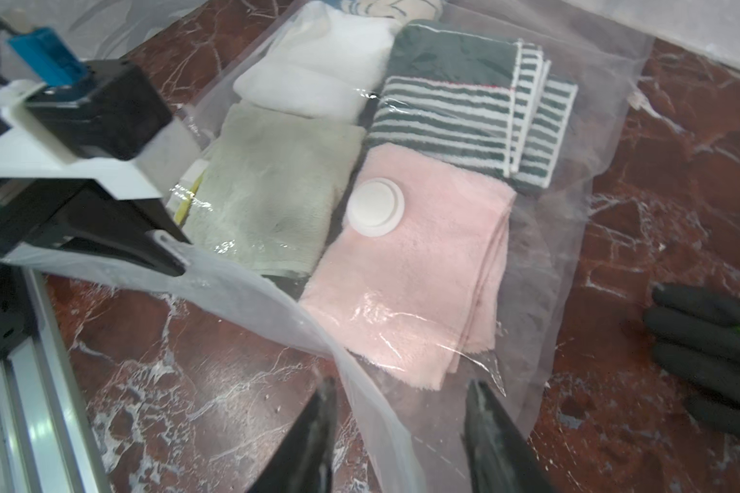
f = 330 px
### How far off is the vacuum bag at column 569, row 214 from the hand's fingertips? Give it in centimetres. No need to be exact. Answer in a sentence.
Right now, the vacuum bag at column 569, row 214 is 28 cm from the gripper tips.

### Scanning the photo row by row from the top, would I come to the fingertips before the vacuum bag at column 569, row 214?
No.

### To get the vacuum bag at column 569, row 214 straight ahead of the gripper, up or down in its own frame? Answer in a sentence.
To aim directly at the vacuum bag at column 569, row 214, the end effector must shift, in its own frame, down.

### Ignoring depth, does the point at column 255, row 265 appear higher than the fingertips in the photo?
Yes.

